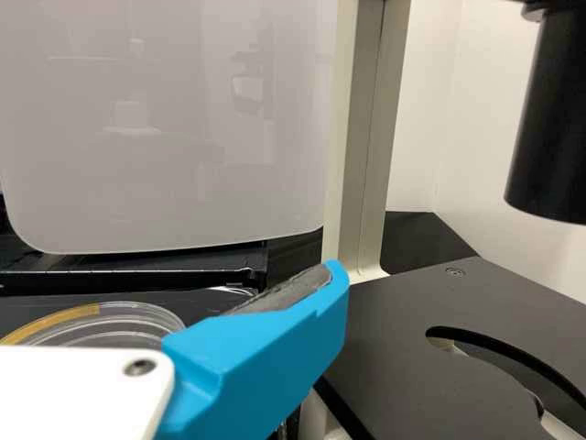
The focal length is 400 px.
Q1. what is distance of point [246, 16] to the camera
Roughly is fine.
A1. The depth is 34 cm.

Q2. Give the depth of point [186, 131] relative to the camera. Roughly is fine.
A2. It's 35 cm away.

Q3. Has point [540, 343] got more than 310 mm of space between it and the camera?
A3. nope

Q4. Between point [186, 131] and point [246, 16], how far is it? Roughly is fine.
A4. Estimated: 11 cm.

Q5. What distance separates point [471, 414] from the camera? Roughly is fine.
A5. I'd estimate 18 cm.

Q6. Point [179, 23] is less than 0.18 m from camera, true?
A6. nope

